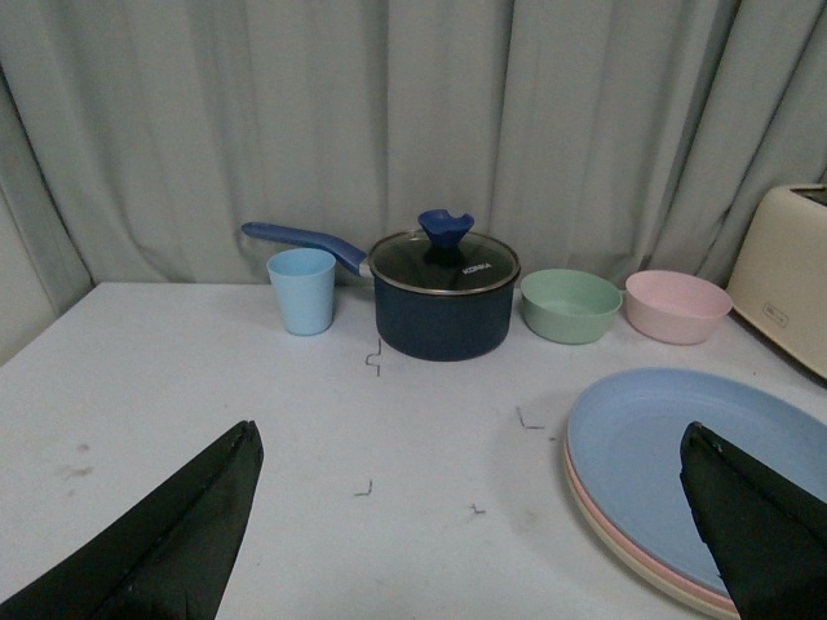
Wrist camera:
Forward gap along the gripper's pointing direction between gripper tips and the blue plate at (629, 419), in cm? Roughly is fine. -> 28 cm
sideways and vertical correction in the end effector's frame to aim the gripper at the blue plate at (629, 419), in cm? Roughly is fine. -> 19 cm right / 24 cm down
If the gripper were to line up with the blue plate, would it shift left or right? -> right
